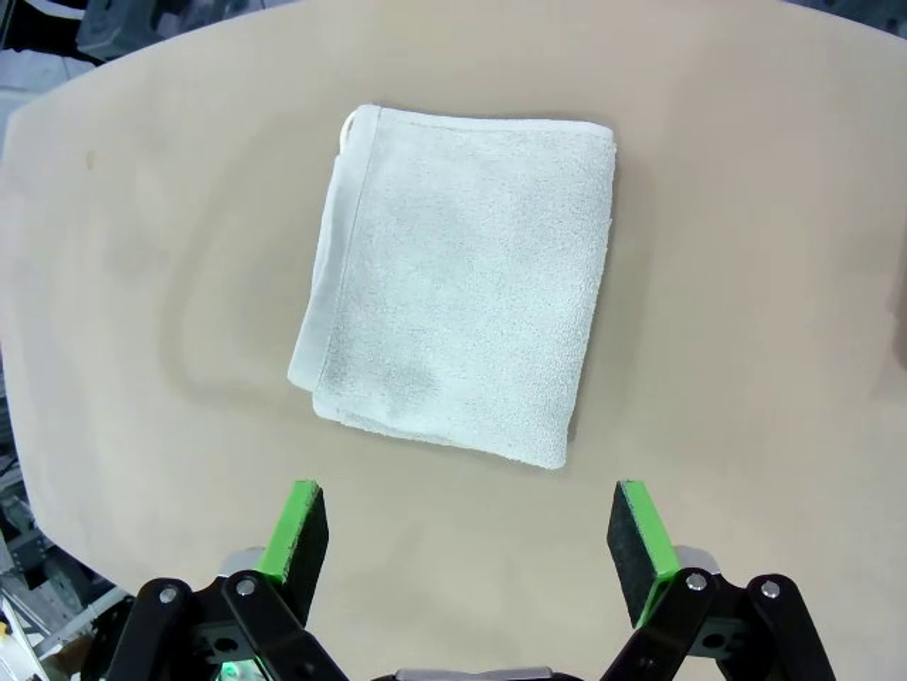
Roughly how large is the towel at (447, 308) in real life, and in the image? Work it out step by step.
Real span ≈ 20.5 cm
Edge pixels: (421, 440), (485, 120)
Span in pixels = √((485 - 421)² + (440 - 120)²) = 326 px
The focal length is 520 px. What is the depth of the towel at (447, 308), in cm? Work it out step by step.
Depth = focal length × real span / span in pixels = 520 × 20.5 / 326 = 32.7 cm
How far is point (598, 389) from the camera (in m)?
0.297
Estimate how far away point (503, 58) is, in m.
0.274
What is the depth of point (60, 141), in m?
0.400
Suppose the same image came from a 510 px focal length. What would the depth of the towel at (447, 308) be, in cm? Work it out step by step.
Depth = focal length × real span / span in pixels = 510 × 20.5 / 326 = 32.1 cm
